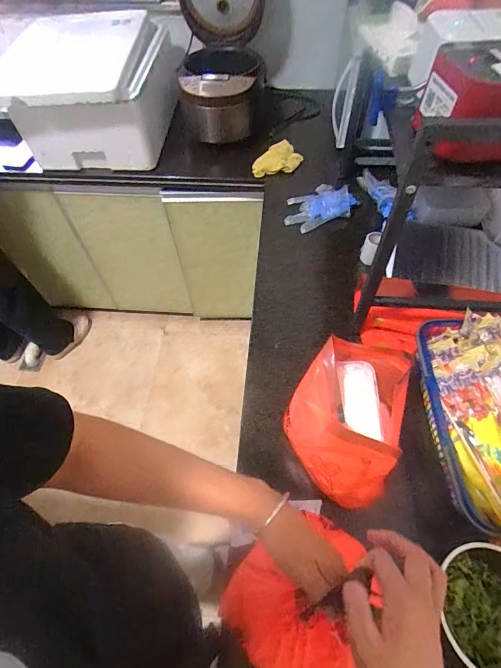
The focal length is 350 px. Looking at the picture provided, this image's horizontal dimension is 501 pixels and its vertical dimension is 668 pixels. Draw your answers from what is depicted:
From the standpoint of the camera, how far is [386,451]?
1.472ft

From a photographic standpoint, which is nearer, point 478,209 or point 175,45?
point 478,209

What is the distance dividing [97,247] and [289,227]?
0.766 metres

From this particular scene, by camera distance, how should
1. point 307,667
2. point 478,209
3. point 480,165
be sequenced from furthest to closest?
point 478,209 > point 480,165 > point 307,667

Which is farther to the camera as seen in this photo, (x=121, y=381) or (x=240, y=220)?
(x=121, y=381)

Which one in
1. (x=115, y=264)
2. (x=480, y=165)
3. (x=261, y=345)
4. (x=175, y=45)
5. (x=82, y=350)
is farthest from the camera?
(x=82, y=350)

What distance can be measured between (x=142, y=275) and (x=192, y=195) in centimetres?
45.5

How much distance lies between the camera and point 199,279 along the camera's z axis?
4.787 ft

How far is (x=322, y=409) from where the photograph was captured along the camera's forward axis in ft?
1.777

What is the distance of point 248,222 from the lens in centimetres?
122.5

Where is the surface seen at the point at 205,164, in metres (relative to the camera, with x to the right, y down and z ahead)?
(-0.151, -0.567, 1.188)

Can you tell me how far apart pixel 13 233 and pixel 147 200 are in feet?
1.854

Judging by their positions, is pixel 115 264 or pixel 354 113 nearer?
pixel 354 113

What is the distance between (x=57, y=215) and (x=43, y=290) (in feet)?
1.551

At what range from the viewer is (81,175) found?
3.529ft

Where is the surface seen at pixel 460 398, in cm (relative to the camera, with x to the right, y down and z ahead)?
(34.0, 10.4, 57.3)

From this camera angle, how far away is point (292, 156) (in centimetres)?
105.2

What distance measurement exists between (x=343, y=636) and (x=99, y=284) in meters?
1.443

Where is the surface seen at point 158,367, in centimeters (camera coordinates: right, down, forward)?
(-40.0, 14.4, 154.6)

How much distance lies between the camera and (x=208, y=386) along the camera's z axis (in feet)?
5.024

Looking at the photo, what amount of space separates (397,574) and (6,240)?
1560mm

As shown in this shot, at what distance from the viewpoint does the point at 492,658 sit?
1.497ft

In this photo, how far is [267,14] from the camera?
3.803 ft
